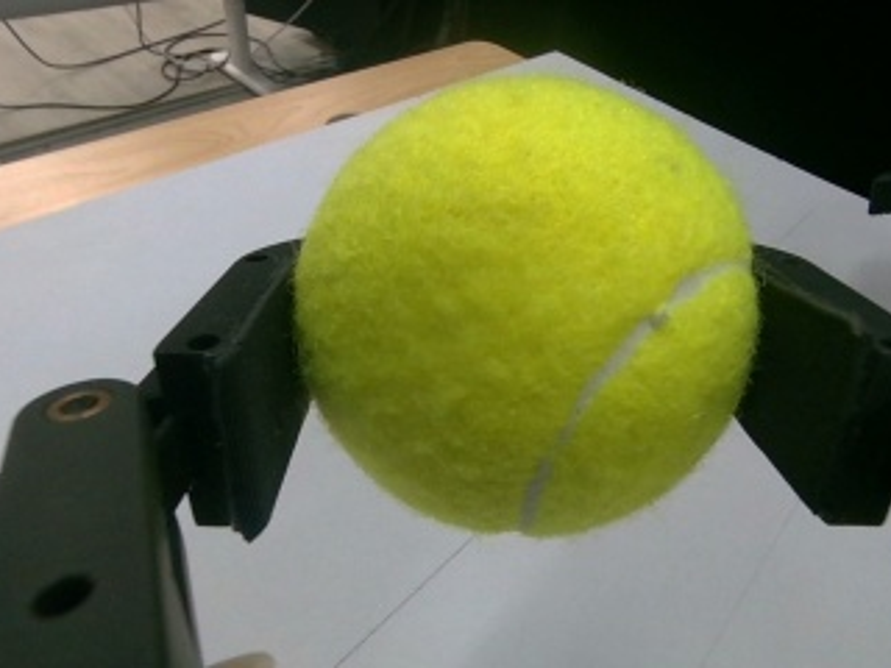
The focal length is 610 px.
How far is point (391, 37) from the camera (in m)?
1.77
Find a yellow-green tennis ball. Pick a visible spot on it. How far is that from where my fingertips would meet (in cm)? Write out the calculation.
Where the fingertips would meet: pixel (502, 308), depth ~ 10.8 cm
Yellow-green tennis ball: pixel (527, 310), depth ~ 5.8 cm
Forward = object depth - fingertip depth = 5.8 - 10.8 = -5.0 cm
Right of the fingertips ~ 0.0 cm
Down from the fingertips ~ 0.2 cm
Distance = sqrt(forward**2 + right**2 + down**2) = sqrt((-5.0)**2 + 0.0**2 + 0.2**2) = 5.0 cm
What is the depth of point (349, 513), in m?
0.24
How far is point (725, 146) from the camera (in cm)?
53.7
